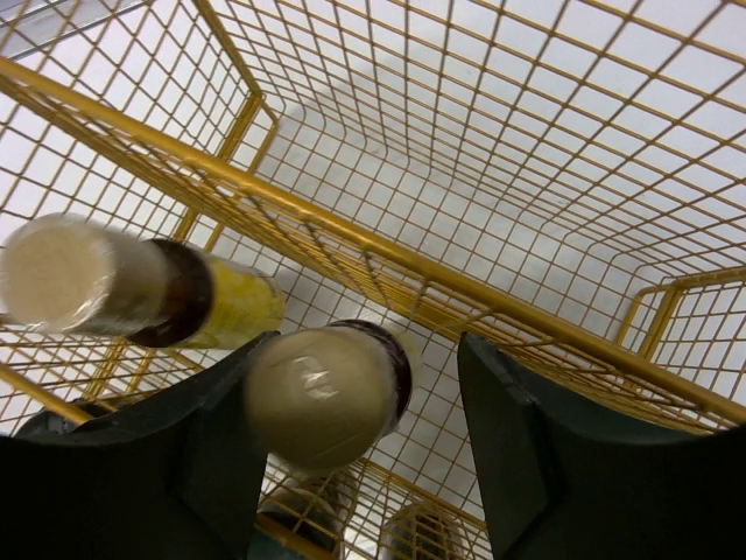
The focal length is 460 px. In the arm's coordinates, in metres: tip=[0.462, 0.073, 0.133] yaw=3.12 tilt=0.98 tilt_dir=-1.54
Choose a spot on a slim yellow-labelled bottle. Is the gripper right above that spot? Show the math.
Slim yellow-labelled bottle: pixel (82, 277)
Spot straight below the gripper: (369, 342)
Offset right in the picture ≈ -0.059 m
Offset up in the picture ≈ 0.015 m
Picture right, in the arm's axes = (cos(yaw), sin(yaw)) = (cos(3.12), sin(3.12)) = (-1.000, 0.022)
Picture up, in the arm's axes = (-sin(yaw), cos(yaw)) = (-0.022, -1.000)
Move = offset right × picture right + offset up × picture up = -0.059 × (-1.000, 0.022) + 0.015 × (-0.022, -1.000) = (0.059, -0.016) m
New position = tip + move = (0.462, 0.073) + (0.059, -0.016) = (0.521, 0.057) m
Length of the move = √(0.059² + (-0.016)²) = 0.061 m
Lined up (within 0.02 m)? 0.061 ≥ 0.02, so no
